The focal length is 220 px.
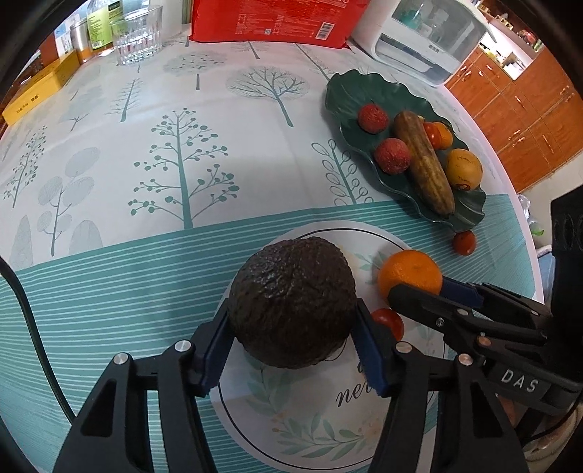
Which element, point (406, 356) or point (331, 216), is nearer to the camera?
point (406, 356)

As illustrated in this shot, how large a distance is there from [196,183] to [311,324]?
12.5cm

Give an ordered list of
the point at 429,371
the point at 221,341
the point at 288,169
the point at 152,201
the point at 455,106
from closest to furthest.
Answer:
1. the point at 429,371
2. the point at 221,341
3. the point at 152,201
4. the point at 288,169
5. the point at 455,106

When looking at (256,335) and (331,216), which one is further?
(331,216)

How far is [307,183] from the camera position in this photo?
6.65 inches

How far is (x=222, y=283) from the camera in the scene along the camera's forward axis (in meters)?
0.13

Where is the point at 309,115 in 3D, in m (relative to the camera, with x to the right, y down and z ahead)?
(0.019, -0.131, 0.197)

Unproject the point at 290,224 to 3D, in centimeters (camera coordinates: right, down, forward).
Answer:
(0.0, -1.5, 15.5)

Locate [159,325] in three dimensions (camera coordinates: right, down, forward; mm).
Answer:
(-80, 48, 113)

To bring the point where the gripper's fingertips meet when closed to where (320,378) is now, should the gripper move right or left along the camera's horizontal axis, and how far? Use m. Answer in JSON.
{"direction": "right", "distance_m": 0.020}

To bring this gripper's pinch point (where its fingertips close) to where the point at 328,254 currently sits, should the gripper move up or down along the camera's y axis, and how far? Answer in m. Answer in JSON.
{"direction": "up", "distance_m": 0.031}

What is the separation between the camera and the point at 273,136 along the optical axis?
0.580 ft

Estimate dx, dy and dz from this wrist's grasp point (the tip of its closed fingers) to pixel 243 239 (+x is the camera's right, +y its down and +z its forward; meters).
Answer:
(-0.030, -0.039, 0.013)

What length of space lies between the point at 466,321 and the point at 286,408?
11.6 cm

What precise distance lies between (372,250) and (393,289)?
0.151 feet

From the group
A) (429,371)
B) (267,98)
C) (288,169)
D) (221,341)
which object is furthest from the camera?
(267,98)

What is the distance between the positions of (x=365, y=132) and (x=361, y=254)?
5.08 inches

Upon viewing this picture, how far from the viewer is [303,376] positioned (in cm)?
12.5

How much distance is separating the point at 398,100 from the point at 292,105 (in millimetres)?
171

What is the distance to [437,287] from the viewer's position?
126 millimetres

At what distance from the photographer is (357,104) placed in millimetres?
211

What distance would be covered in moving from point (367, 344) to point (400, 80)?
1.546 ft

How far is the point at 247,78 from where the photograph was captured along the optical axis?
200 mm

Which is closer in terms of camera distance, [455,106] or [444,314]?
[444,314]

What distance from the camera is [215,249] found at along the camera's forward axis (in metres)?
0.14

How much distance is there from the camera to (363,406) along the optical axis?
0.12 metres

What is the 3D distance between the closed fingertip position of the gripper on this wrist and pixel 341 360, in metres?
0.05
